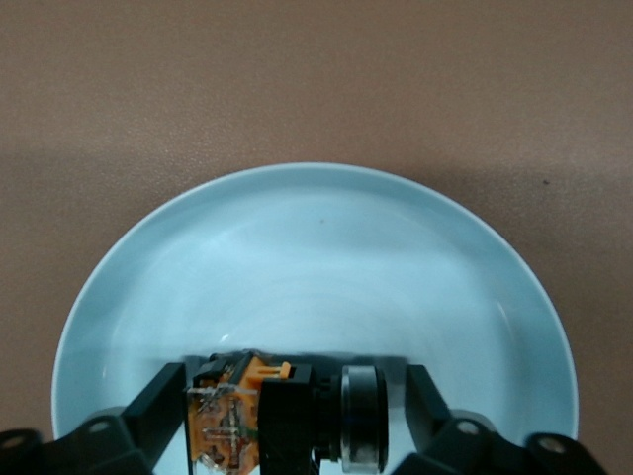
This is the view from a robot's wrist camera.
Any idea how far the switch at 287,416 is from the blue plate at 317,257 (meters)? 0.055 m.
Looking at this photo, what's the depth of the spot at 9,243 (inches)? 5.8 in.
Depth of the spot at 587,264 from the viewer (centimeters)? 14.7 cm.
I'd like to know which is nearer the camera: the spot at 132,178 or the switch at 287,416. The switch at 287,416.
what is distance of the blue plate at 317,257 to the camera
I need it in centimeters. 14.2 cm.
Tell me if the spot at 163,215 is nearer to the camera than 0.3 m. Yes.
